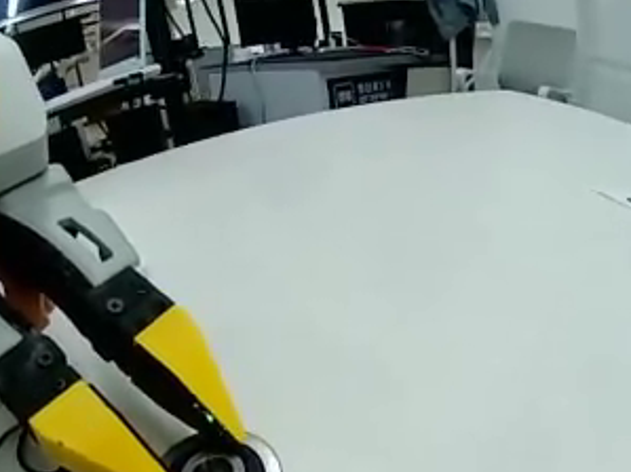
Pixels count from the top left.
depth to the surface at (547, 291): 23.6 centimeters
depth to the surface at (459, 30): 214.7 centimeters
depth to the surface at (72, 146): 311.6 centimeters
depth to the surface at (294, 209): 35.2 centimeters
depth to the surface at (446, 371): 18.2 centimeters
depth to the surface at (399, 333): 20.7 centimeters
